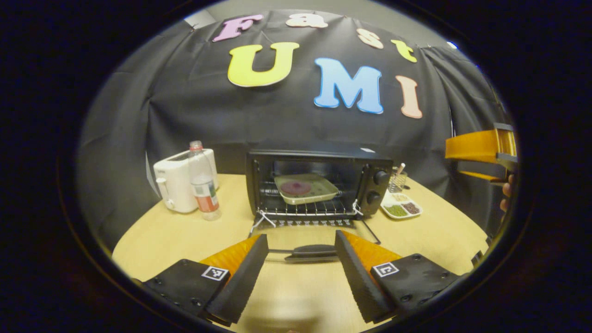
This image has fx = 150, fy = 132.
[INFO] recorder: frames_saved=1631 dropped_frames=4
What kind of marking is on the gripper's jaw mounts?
Black-and-white square markers.

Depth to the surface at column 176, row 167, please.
12.0 inches.

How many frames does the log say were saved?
The log says 1631 frames were saved.

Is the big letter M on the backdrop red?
No, it's blue.

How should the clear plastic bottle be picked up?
Grip it gently around the middle and keep it upright so it doesn't get crushed or tip over.

